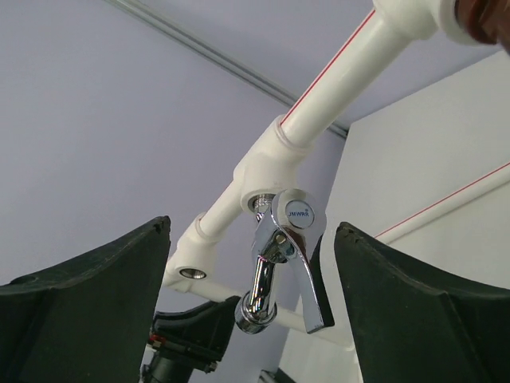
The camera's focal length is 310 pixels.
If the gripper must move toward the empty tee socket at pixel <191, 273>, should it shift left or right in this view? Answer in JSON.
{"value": "left"}

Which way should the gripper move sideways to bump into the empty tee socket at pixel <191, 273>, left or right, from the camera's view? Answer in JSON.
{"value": "left"}

